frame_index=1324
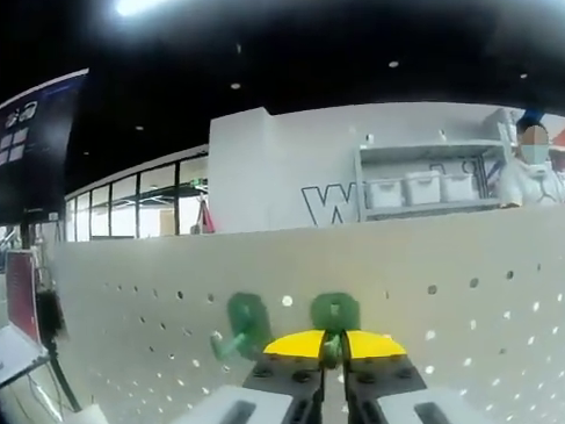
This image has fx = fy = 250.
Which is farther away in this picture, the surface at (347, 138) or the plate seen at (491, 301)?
surface at (347, 138)
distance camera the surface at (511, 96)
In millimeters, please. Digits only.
1894
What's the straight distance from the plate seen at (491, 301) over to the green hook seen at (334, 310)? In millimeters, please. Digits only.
90
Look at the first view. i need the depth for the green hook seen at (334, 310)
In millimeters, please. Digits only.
117
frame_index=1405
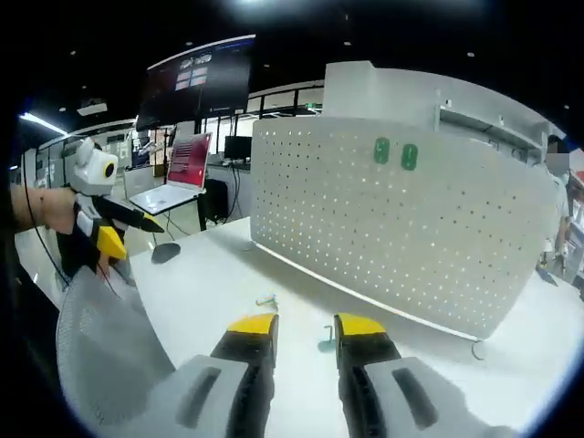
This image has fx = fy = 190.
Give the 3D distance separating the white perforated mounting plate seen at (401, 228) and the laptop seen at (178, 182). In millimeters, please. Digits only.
907
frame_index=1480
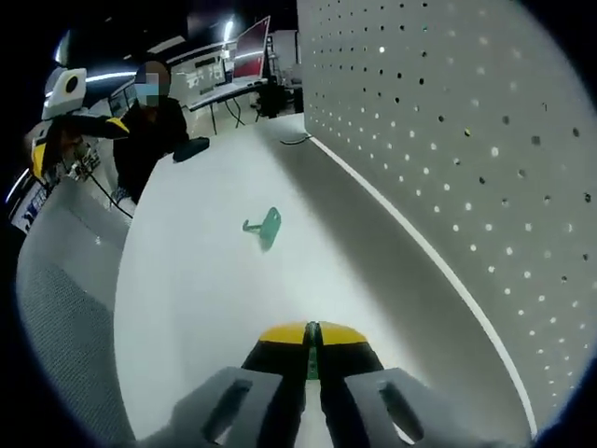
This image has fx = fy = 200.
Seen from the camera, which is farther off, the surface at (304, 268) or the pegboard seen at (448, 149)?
surface at (304, 268)
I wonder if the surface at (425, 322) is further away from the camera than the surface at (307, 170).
No
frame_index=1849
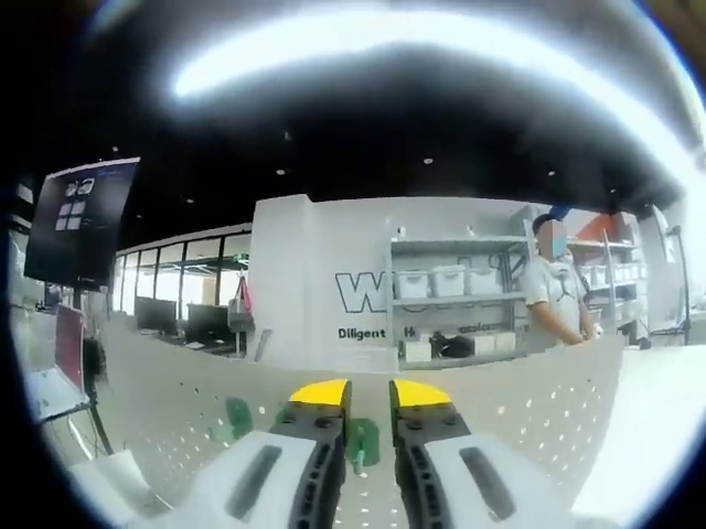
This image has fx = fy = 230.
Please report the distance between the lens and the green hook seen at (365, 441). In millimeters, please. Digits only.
134
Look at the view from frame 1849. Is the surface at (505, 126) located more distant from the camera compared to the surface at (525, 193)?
No
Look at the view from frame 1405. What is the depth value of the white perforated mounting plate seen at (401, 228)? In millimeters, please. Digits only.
312
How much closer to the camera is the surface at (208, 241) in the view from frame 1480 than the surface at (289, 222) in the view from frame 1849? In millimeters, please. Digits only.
2504
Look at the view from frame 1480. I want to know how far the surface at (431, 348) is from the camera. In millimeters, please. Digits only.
119
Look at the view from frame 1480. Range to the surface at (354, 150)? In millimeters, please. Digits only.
249
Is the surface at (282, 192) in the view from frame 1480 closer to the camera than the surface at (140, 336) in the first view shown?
No
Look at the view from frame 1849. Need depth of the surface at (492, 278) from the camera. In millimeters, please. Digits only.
1959
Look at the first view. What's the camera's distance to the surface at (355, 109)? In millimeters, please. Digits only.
2617
